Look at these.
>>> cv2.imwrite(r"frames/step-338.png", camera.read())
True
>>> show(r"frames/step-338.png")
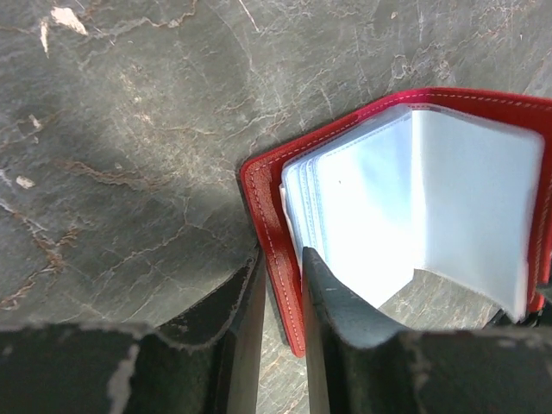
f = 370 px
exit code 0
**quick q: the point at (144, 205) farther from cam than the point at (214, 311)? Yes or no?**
Yes.

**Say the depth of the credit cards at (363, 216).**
About 165 mm.

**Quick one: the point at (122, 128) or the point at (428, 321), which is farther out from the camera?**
The point at (428, 321).

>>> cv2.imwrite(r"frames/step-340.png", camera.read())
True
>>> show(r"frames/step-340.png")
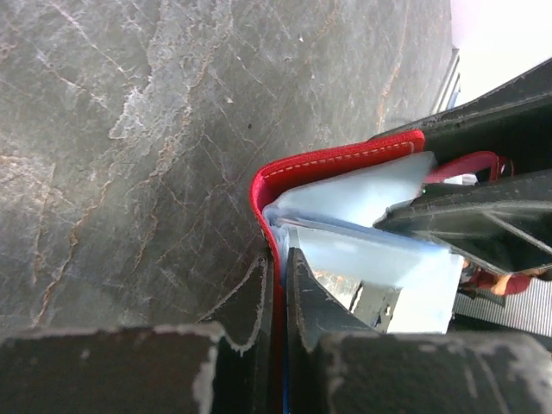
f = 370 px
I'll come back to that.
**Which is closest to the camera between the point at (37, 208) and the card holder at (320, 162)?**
The point at (37, 208).

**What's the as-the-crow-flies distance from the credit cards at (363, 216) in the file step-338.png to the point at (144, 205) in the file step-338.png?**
About 93 mm.

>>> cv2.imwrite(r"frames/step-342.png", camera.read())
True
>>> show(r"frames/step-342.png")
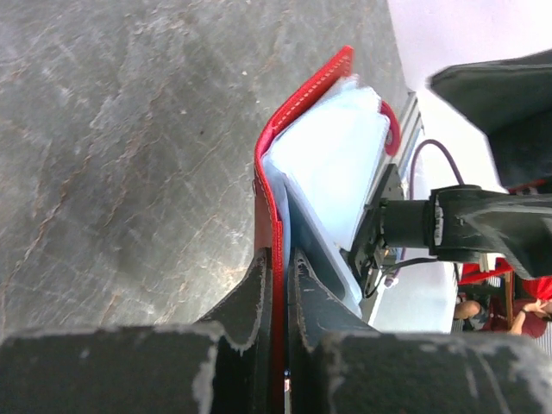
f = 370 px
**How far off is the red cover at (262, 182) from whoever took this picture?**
About 132 mm.

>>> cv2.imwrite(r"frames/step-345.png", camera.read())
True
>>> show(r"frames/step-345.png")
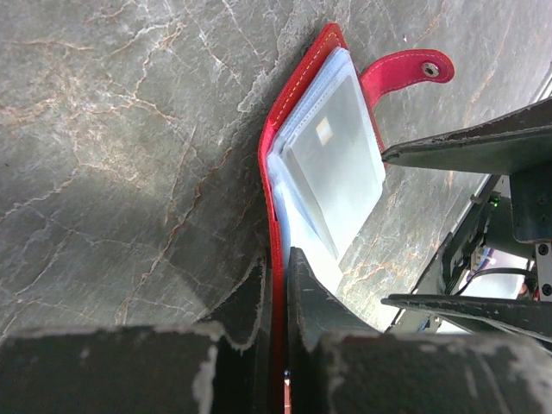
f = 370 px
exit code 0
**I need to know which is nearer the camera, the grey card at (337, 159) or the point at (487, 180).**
The grey card at (337, 159).

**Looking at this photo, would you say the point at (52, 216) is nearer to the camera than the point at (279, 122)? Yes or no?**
Yes.

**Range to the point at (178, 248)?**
About 142 mm.

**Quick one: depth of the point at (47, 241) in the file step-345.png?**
About 108 mm.

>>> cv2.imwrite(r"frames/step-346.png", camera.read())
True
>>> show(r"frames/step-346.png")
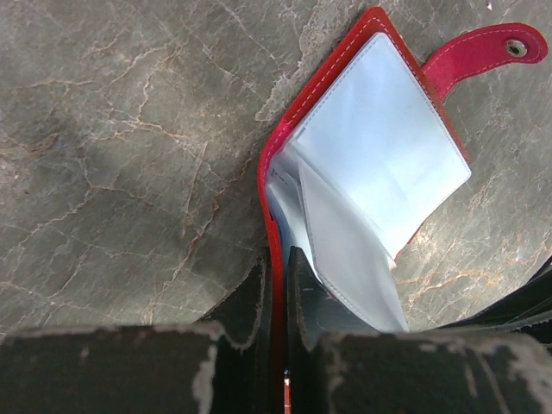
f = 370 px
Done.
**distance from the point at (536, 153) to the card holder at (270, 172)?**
About 195 mm.

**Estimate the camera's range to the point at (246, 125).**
About 138 mm.

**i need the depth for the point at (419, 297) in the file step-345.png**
About 158 mm.

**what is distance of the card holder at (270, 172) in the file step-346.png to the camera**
About 148 mm.

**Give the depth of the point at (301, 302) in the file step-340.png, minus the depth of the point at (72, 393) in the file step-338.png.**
59 mm.

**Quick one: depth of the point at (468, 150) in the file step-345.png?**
About 165 mm.

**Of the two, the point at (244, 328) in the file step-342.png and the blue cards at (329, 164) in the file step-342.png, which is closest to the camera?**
The point at (244, 328) in the file step-342.png.

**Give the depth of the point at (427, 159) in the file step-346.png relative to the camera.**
About 176 mm.

